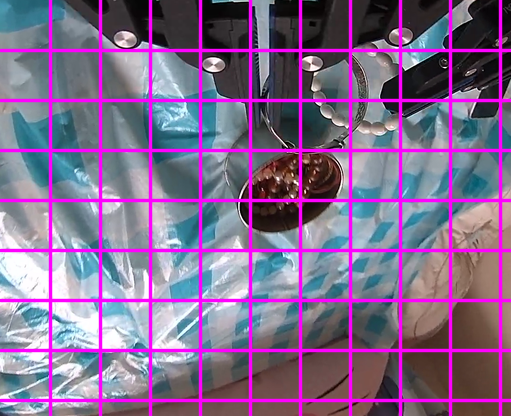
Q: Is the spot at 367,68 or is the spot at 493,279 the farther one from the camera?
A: The spot at 493,279.
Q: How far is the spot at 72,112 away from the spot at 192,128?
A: 9.1cm.
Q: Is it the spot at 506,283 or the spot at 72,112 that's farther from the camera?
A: The spot at 506,283.
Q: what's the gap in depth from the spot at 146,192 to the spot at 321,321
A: 51.4cm.
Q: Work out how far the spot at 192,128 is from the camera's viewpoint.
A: 20.8cm.
